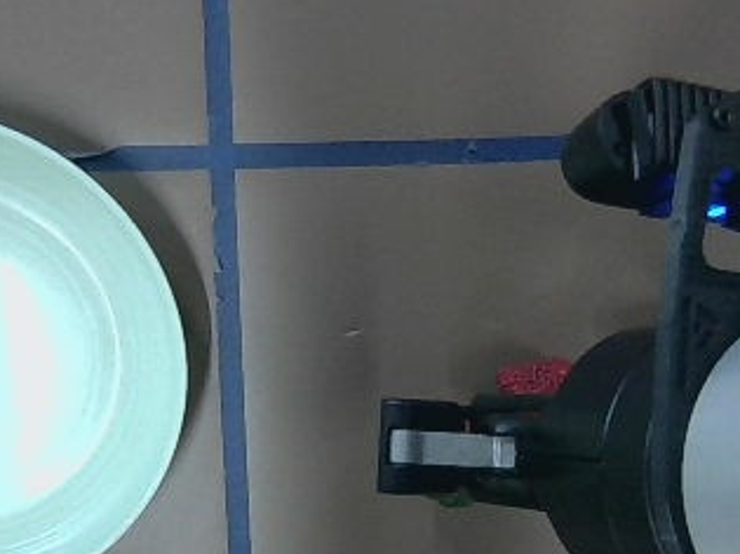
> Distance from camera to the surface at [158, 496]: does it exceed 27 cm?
yep
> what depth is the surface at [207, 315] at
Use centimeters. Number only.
45.1
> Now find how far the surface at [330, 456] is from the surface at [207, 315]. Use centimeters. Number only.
7.9
